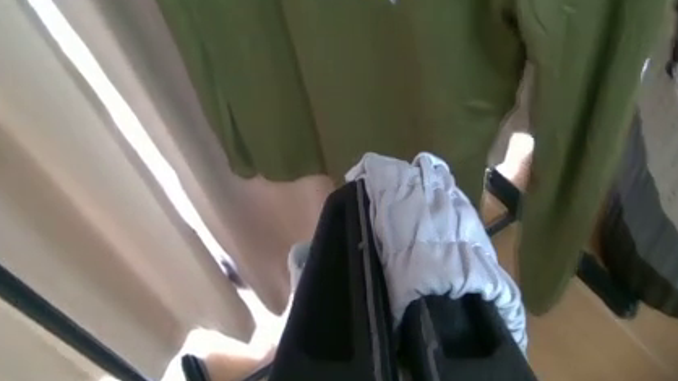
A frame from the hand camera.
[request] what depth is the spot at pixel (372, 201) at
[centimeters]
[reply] 11.6 centimeters.
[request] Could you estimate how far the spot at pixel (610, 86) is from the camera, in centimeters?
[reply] 39.0 centimeters.
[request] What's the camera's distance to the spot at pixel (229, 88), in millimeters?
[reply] 597 millimeters.
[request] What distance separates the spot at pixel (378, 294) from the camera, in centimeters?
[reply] 9.7 centimeters.
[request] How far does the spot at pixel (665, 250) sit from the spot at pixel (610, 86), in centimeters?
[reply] 48.4 centimeters.
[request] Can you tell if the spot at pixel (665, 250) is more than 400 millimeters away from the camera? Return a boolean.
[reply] True
